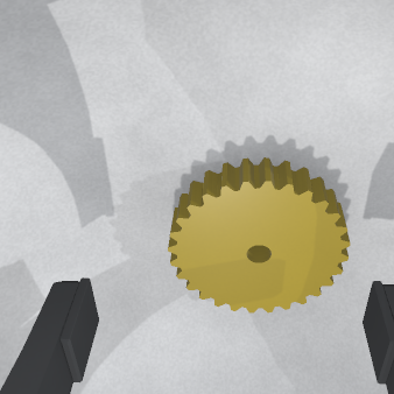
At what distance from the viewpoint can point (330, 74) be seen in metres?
0.104

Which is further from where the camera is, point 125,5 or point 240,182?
point 240,182

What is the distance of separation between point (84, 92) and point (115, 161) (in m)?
0.020

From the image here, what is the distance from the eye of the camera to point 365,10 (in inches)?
3.57

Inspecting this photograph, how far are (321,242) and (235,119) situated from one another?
36 mm

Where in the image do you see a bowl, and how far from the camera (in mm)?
(202, 65), 105 mm

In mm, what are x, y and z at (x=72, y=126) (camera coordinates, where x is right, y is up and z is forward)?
(-27, 16, 114)

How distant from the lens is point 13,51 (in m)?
0.092

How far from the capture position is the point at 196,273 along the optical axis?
12.9 centimetres

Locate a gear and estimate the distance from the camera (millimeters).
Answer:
[253, 219], 117 millimeters

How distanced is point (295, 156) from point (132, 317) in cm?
6.4

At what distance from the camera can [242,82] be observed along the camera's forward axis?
10.7 centimetres

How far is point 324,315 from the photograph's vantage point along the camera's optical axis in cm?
14.1

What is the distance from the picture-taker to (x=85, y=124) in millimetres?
115

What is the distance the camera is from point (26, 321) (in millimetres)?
127

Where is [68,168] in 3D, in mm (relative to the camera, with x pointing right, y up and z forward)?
(-30, 7, 121)

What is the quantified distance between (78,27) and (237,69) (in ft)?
0.107
